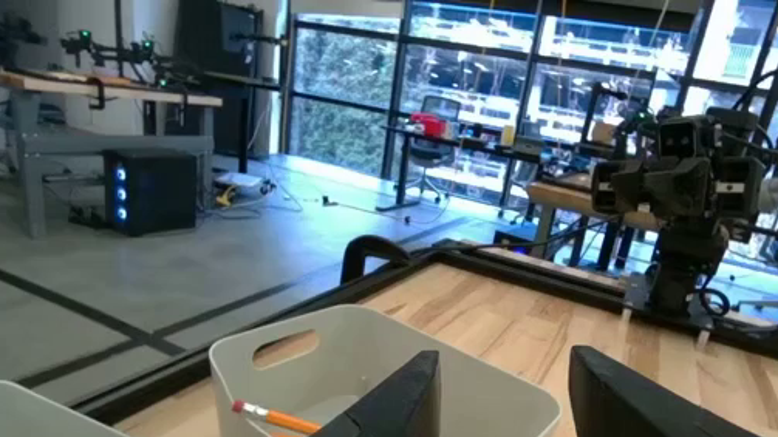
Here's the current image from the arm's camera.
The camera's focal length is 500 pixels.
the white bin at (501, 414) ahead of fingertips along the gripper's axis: 7.8 in
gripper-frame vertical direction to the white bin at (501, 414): down
